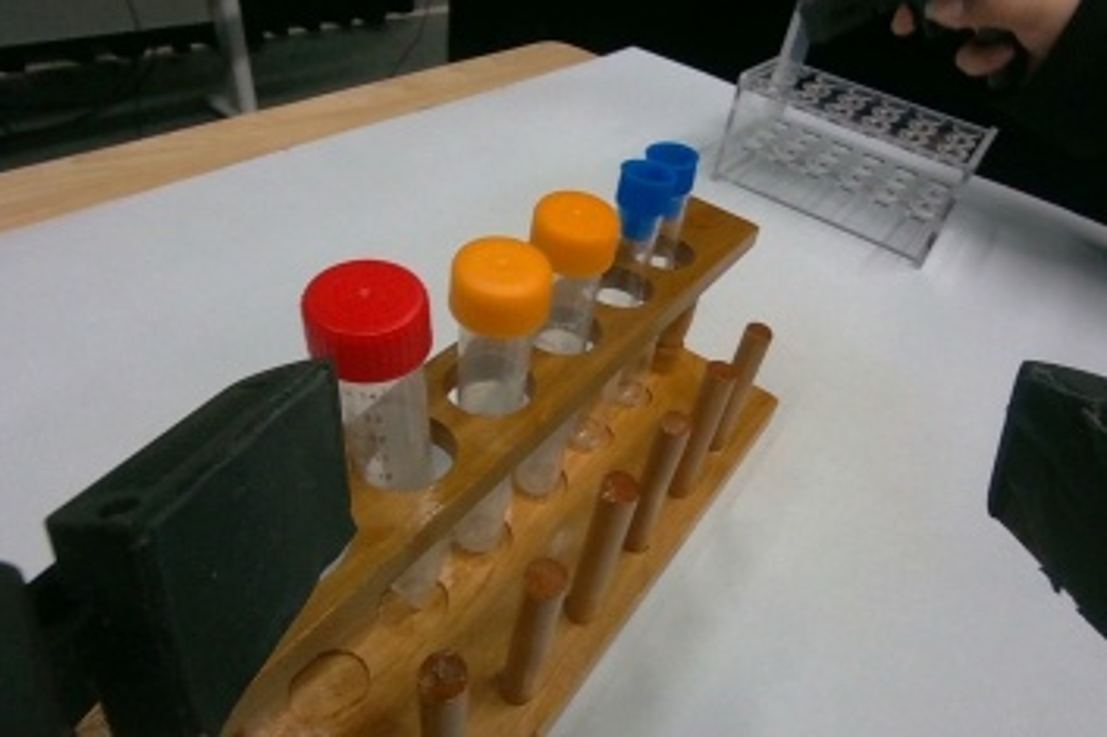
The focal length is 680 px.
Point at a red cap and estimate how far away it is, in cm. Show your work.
Location: (362, 302)
Endpoints: (305, 321), (428, 321)
Size in the image = 428 - 305 = 123 px
Real size: about 2.0 cm
Distance from the camera = focal length * real size / size in the image = 680 * 2.0 / 123 = 11.1 cm
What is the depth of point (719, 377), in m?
0.207
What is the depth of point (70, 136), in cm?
153.4
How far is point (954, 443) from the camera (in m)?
0.311
